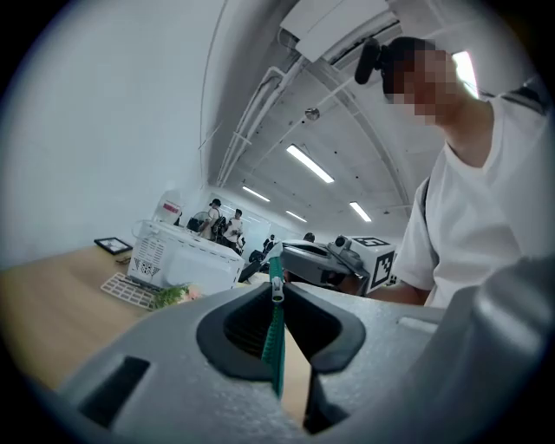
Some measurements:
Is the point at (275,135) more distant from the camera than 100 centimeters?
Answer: yes
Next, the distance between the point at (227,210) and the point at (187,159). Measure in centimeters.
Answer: Roughly 391.2 centimeters in a straight line.
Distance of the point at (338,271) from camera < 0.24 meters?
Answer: yes
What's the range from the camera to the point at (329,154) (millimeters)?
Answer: 3011 millimeters or so.
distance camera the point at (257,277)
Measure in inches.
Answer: Somewhere near 52.7 inches.
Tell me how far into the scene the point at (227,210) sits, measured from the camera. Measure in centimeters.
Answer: The camera is 537.6 centimeters from the point at (227,210).
